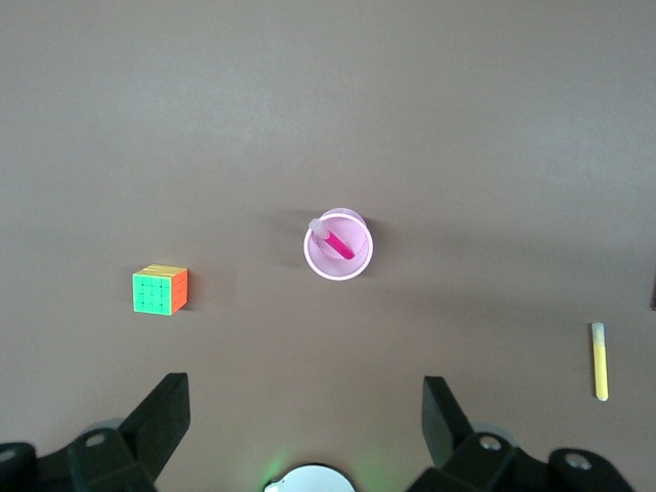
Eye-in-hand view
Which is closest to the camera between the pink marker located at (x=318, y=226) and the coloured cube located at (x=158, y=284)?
The pink marker, I think.
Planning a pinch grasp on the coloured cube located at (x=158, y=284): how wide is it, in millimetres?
78 mm or so.
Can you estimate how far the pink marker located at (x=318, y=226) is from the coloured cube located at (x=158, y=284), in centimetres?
Estimated: 27 cm.
